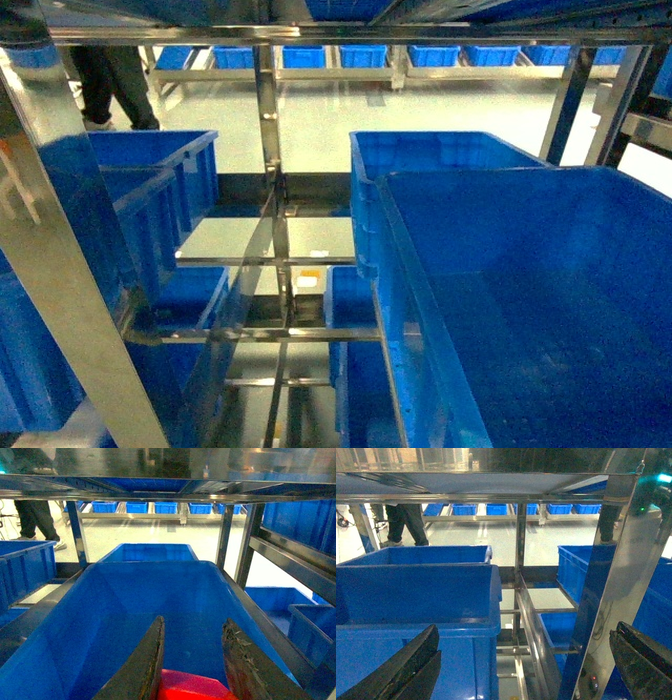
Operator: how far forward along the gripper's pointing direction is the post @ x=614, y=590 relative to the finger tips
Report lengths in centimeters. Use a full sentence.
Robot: The post @ x=614, y=590 lies ahead of the gripper tips, along the gripper axis, by 7.0 cm.
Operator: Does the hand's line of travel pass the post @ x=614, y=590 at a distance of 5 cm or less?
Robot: No.
